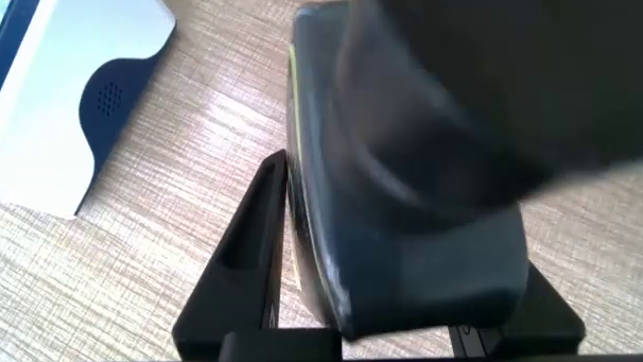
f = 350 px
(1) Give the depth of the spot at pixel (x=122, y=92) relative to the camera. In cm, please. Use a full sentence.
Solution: The camera sees the spot at pixel (x=122, y=92) at a depth of 15.5 centimetres.
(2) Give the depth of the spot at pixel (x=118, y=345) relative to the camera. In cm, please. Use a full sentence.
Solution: The camera sees the spot at pixel (x=118, y=345) at a depth of 15.1 centimetres.
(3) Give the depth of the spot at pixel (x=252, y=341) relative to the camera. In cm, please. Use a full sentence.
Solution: The camera sees the spot at pixel (x=252, y=341) at a depth of 6.2 centimetres.
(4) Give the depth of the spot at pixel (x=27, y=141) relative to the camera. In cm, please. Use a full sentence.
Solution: The camera sees the spot at pixel (x=27, y=141) at a depth of 11.9 centimetres.
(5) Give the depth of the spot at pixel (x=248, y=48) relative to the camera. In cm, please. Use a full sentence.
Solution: The camera sees the spot at pixel (x=248, y=48) at a depth of 18.3 centimetres.
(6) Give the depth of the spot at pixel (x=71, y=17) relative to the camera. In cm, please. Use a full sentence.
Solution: The camera sees the spot at pixel (x=71, y=17) at a depth of 11.6 centimetres.
